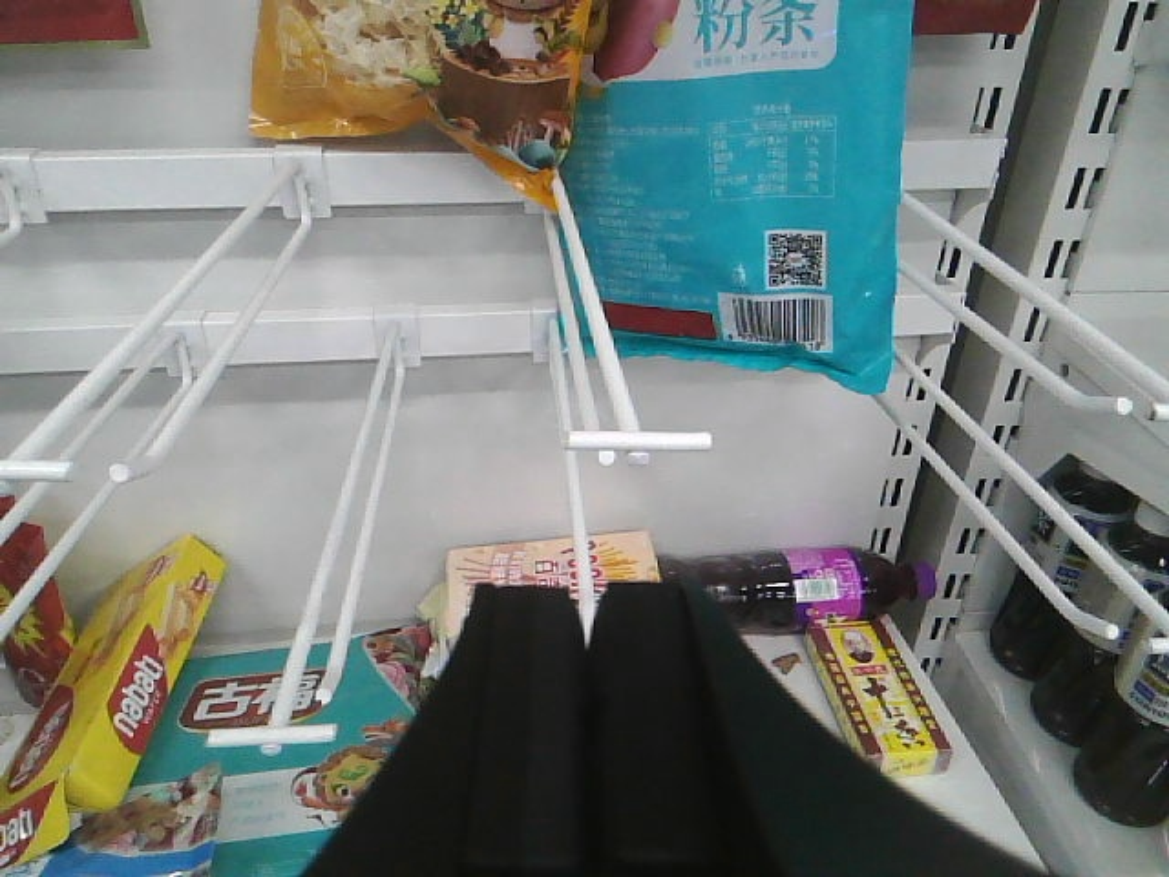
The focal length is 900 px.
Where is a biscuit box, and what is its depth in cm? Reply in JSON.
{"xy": [886, 720], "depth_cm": 60.1}
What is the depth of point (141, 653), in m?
0.545
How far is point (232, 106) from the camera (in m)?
0.486
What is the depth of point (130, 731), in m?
0.511
